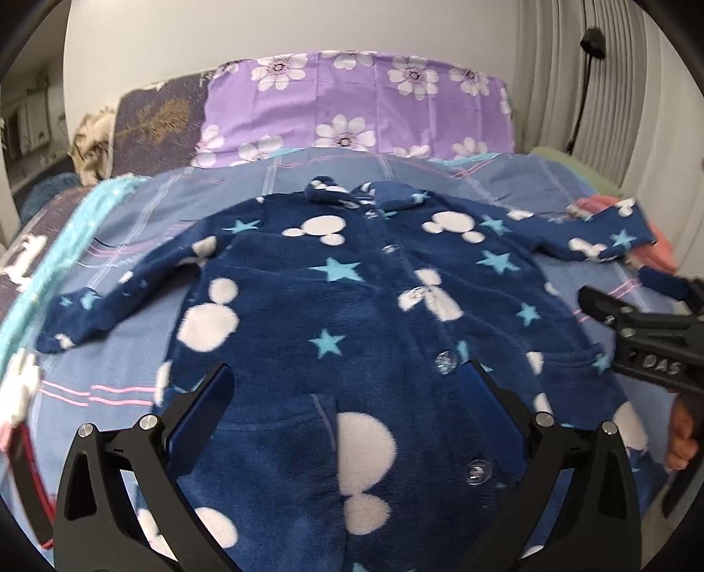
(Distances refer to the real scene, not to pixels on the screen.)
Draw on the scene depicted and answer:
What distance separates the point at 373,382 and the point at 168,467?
0.493ft

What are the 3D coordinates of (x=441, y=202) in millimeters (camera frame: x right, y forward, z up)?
(153, 420, 139)

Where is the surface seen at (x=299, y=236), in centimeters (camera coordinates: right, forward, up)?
(-6.1, 32.4, 6.0)

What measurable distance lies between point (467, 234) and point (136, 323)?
0.439 meters

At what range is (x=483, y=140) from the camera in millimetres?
1011

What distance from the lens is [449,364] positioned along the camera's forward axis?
0.603 ft

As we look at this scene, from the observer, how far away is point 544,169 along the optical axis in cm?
68.7

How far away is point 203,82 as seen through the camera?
794mm

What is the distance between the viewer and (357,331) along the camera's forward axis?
0.705 ft

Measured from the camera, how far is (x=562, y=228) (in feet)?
1.228

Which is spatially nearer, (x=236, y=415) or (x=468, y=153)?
(x=236, y=415)

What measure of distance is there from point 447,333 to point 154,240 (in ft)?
1.661

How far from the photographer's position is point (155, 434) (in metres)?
0.057

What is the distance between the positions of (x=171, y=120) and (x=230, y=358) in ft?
3.865

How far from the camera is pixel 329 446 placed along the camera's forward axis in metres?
0.143

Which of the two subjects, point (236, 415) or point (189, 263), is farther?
point (189, 263)

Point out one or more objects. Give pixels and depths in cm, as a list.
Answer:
- small navy fleece jacket (352, 317): 22.7 cm
